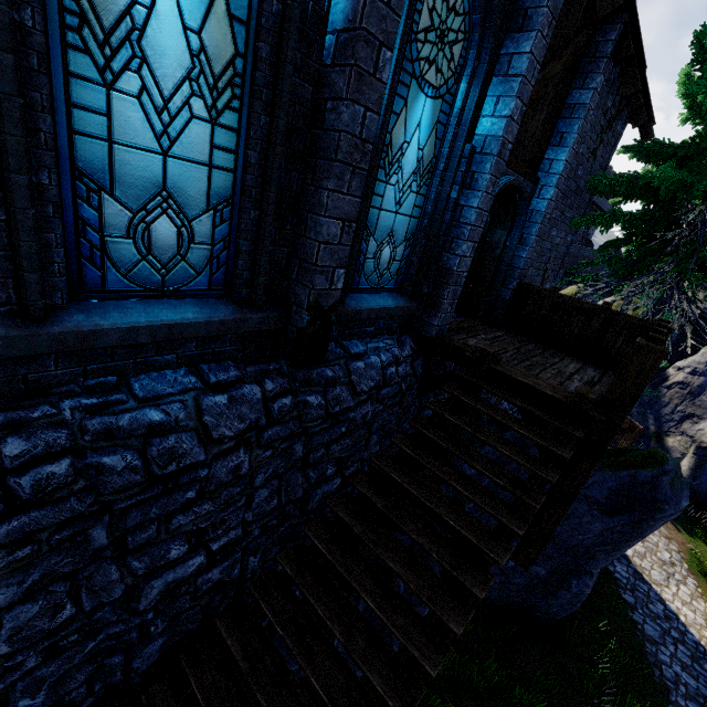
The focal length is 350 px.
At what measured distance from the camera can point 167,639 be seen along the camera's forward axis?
12.0 ft

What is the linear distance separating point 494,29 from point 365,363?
453 cm

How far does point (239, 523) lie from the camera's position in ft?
13.1

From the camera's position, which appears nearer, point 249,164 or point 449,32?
point 249,164

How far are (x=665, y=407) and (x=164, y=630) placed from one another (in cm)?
2678

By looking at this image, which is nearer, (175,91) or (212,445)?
(175,91)

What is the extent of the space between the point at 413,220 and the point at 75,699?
6446mm

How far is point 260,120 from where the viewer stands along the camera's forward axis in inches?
118

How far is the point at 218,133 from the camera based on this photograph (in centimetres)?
289

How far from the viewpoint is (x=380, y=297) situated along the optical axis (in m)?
5.30

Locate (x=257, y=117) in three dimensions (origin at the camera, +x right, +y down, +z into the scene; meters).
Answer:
(-0.81, -1.99, 2.98)

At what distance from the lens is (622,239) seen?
9.80 meters

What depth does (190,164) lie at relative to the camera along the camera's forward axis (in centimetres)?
284

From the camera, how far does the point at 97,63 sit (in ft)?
7.34

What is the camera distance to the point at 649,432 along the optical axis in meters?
21.0

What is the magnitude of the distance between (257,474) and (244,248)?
2.42 m

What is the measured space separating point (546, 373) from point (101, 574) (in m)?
6.31

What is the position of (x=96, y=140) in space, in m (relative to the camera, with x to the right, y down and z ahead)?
(-1.74, -1.44, 2.39)

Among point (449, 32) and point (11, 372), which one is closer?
point (11, 372)

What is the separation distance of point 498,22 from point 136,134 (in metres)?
4.86

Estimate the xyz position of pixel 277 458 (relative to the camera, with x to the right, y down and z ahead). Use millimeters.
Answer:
(-890, 1240, 4156)

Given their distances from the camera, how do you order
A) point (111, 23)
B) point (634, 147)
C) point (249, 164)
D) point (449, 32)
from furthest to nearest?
point (634, 147)
point (449, 32)
point (249, 164)
point (111, 23)

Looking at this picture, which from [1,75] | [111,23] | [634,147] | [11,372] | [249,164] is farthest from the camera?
[634,147]
